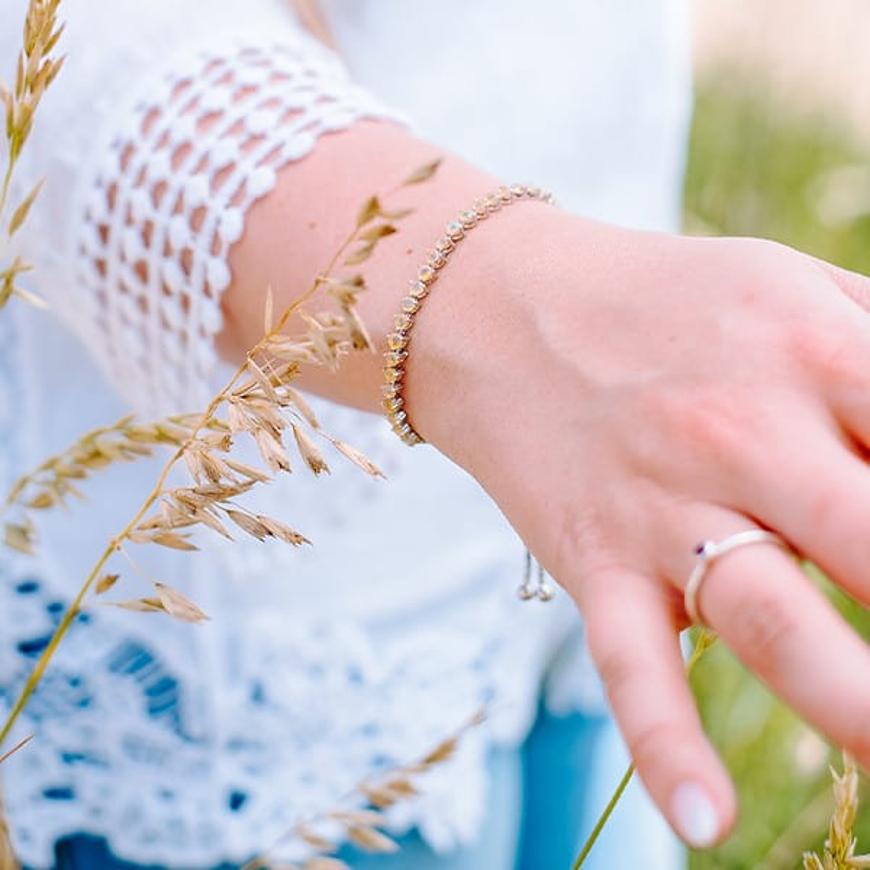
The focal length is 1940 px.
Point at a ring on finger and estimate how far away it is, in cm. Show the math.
Position in the image: (714, 554)
Edges: (683, 595), (766, 529)
Apparent size = sqrt((766 - 683)**2 + (595 - 529)**2) = 106 px
Actual size ~ 1.9 cm
Distance = focal length * actual size / apparent size = 1940 * 1.9 / 106 = 34.8 cm
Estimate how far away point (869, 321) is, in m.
0.37
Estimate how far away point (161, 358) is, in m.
0.52
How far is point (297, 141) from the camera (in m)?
0.47
